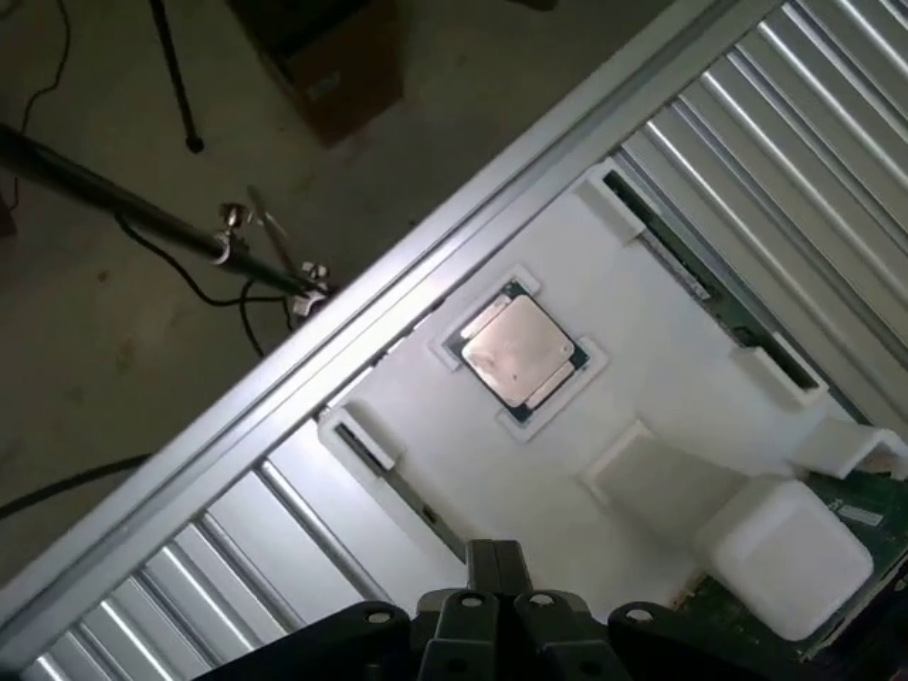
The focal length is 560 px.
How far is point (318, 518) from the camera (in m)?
0.279
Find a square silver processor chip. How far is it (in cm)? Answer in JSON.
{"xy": [518, 353], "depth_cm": 25.9}
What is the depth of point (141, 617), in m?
0.275
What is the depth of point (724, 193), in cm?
28.5
